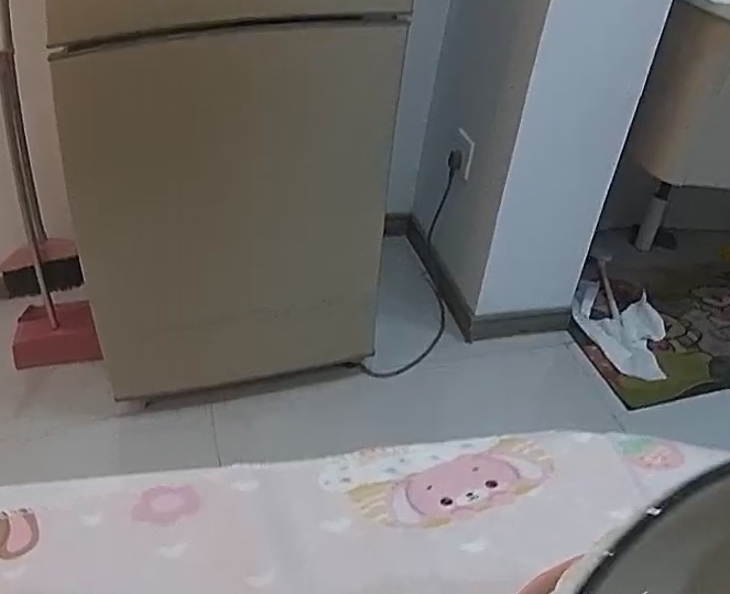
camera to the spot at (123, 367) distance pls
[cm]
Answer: 119.9 centimeters.
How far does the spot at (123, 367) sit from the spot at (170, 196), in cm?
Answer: 35.3 centimeters.
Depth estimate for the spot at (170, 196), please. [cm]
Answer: 102.6 centimeters.
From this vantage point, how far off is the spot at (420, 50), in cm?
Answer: 151.2 centimeters.
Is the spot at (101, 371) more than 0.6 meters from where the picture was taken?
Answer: Yes.
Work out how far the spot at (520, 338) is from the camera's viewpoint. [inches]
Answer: 58.9 inches.
